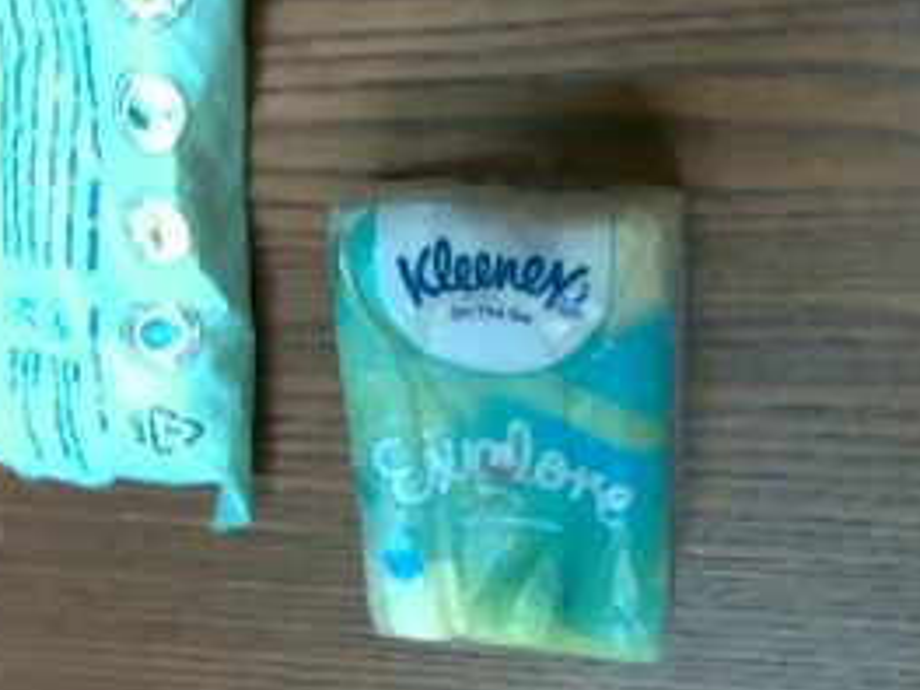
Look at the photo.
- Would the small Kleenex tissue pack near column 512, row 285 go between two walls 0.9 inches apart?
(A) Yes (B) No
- (B) No
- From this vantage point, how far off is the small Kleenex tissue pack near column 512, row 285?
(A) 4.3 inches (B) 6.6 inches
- (B) 6.6 inches
